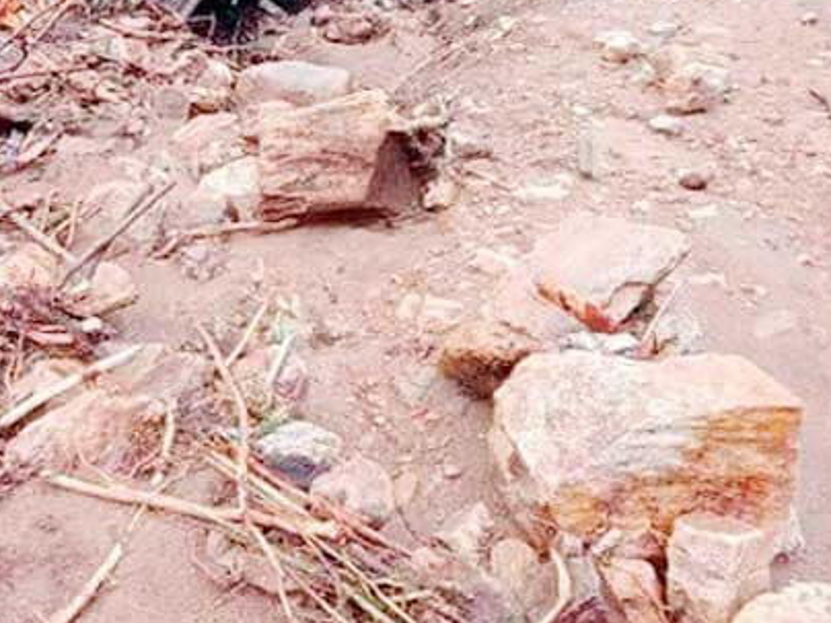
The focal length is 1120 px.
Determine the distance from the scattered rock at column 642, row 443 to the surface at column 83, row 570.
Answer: Roughly 1.07 meters.
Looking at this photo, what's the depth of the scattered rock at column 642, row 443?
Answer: I'd estimate 2.06 meters.
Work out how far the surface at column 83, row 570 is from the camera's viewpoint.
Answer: Its depth is about 2.11 meters.
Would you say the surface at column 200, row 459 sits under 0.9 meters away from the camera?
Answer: No
